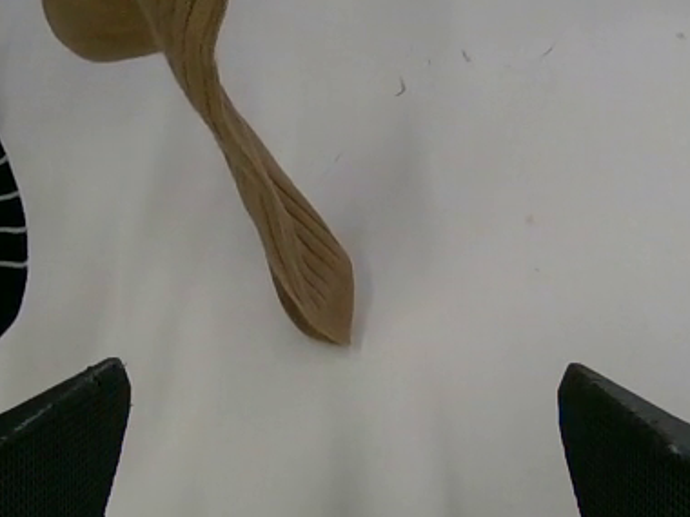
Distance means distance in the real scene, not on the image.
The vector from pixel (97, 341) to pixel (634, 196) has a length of 10.3 in.
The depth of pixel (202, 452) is 11.7 in.
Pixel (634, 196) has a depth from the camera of 12.7 in.
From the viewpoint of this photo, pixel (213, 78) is 7.9 in away.
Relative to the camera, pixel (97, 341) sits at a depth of 13.6 in.
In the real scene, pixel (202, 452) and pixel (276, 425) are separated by 1.3 in, point to point.
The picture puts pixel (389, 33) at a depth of 17.0 in.
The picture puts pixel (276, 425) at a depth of 11.7 in.
